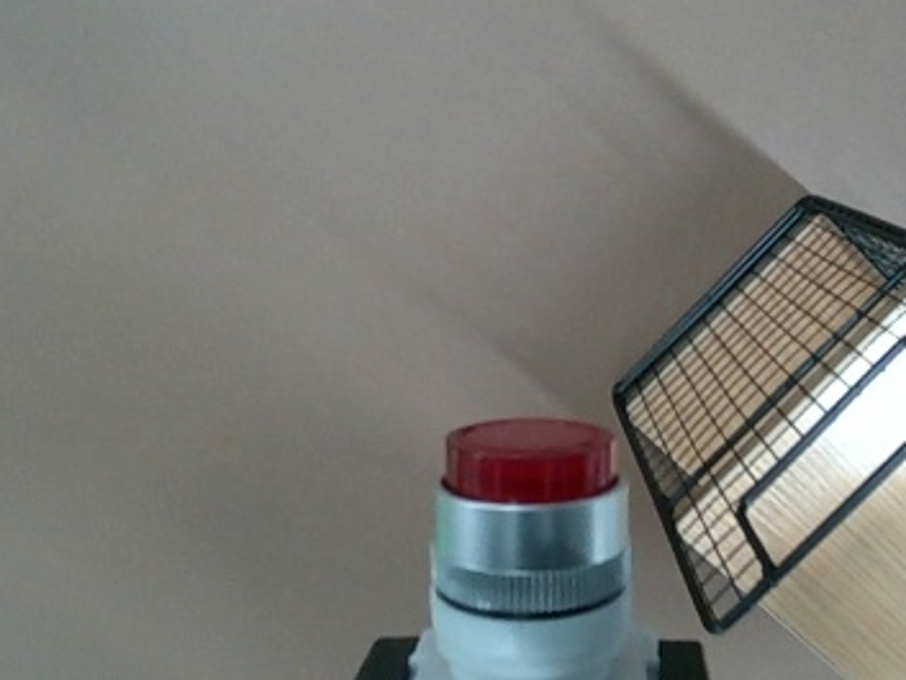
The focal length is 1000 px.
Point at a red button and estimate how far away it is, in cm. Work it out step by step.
Location: (535, 460)
Endpoints: (447, 461), (612, 461)
Span in pixels = 612 - 447 = 165 px
Actual span ≈ 2.2 cm
Depth = focal length · actual span / span in pixels = 1000 · 2.2 / 165 = 13.3 cm
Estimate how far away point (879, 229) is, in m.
0.443
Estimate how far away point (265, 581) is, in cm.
57.6
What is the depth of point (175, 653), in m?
0.582
